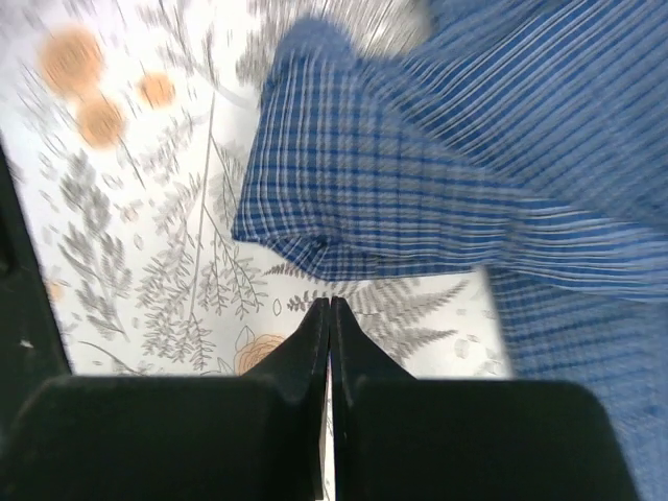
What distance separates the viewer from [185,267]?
0.236m

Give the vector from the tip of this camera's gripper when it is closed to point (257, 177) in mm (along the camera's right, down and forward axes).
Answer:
(-33, -54, 36)

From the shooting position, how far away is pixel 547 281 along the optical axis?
0.209m

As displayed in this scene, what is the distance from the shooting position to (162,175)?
0.236m

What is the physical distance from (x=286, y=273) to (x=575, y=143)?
164 mm

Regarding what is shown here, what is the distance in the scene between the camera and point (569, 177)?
0.203 meters

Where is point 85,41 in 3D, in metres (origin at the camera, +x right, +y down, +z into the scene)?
(-0.147, -0.126, 0.239)

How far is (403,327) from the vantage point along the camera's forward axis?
0.229m

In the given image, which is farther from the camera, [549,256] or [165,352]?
[165,352]

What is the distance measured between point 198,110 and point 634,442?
0.975ft

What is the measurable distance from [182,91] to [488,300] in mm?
210

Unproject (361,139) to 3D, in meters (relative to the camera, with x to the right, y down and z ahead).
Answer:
(0.012, -0.050, 0.176)

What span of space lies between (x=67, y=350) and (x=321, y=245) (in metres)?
0.166

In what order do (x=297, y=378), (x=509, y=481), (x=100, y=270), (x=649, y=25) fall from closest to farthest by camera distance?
(x=509, y=481) < (x=297, y=378) < (x=649, y=25) < (x=100, y=270)

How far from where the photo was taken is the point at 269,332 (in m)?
0.234

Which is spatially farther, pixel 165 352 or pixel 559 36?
pixel 165 352

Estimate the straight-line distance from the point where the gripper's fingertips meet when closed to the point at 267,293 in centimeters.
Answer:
9.2

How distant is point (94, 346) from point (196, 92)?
0.160 metres

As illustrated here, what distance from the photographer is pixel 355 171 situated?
0.584 ft

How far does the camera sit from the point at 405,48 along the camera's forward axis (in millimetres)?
227

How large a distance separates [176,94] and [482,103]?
6.66 inches

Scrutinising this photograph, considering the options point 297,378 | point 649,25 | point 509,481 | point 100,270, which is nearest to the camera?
point 509,481

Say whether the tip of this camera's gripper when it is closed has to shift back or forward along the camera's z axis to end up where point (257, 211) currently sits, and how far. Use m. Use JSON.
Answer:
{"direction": "forward", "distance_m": 0.039}

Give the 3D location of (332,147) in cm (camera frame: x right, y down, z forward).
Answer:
(-0.1, -4.6, 17.7)

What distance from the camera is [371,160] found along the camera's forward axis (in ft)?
0.582

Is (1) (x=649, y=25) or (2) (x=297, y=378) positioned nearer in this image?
(2) (x=297, y=378)

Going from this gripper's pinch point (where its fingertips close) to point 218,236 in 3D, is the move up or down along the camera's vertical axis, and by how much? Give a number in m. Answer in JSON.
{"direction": "up", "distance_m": 0.030}
